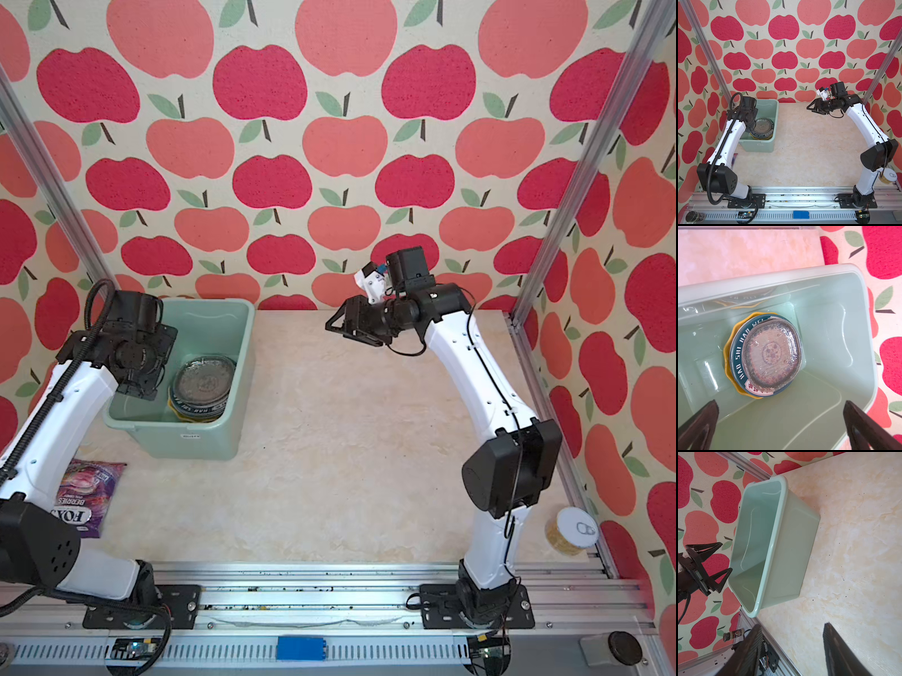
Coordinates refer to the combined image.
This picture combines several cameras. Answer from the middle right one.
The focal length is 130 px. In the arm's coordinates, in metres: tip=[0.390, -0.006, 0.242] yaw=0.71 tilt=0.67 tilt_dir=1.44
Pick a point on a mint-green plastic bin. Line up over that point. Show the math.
Mint-green plastic bin: at (738, 285)
Spot straight below the gripper: (728, 355)
Gap right in the picture ≈ -0.016 m (measured parallel to the ground, though from here the point appears right of the landing spot)
Gap up in the picture ≈ 0.092 m
Picture right, in the arm's axes = (cos(yaw), sin(yaw)) = (cos(0.71), sin(0.71)) = (0.758, 0.652)
Picture up, in the arm's axes = (-sin(yaw), cos(yaw)) = (-0.652, 0.758)
Move = gap right × picture right + gap up × picture up = -0.016 × (0.758, 0.652) + 0.092 × (-0.652, 0.758) = (-0.072, 0.059) m
Goal = tip + move = (0.390, -0.006) + (-0.072, 0.059) = (0.318, 0.053) m
Length of the move = √((-0.072)² + 0.059²) = 0.093 m
Lined up before moving (within 0.02 m)? 0.093 ≥ 0.02, so no
